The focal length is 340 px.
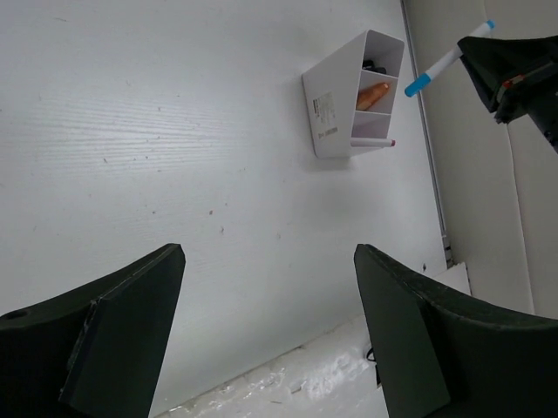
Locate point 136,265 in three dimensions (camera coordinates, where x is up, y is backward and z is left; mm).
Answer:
(-17, -115, 49)

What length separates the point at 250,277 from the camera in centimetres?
44.9

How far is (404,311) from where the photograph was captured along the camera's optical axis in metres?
0.09

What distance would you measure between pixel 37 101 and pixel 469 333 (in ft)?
1.30

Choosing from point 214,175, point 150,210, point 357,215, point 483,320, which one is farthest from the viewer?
point 357,215

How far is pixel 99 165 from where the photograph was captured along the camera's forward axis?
13.80 inches

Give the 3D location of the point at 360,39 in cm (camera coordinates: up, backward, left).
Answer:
(23.2, -45.1, -10.5)

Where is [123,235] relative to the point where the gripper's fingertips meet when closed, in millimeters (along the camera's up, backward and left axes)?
(-7, -208, 161)

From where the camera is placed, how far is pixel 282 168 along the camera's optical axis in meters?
0.51

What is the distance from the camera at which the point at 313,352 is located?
0.50m

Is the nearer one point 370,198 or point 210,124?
point 210,124

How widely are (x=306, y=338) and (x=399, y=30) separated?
2.282 ft

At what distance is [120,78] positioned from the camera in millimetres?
374

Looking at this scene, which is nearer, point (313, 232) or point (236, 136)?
point (236, 136)

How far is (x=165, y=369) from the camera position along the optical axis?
0.37m

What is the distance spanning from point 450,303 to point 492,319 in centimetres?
1.5

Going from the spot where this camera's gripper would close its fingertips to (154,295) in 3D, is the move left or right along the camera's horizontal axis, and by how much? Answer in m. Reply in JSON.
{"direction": "left", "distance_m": 0.037}

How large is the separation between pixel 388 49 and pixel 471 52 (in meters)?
0.16

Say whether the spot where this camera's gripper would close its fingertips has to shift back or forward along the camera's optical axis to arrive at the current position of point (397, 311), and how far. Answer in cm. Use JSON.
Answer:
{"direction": "back", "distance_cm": 5.2}

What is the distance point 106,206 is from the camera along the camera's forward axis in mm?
351

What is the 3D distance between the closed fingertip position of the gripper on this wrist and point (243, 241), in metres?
0.30

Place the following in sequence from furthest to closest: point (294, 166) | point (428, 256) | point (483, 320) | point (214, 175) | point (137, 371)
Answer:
point (428, 256), point (294, 166), point (214, 175), point (137, 371), point (483, 320)

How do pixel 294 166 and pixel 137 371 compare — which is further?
pixel 294 166

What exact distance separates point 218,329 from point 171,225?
0.14 meters

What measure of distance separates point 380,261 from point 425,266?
666 mm

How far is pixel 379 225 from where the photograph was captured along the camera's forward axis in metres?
0.63

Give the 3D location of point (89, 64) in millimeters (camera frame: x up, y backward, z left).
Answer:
(157, -355, 202)
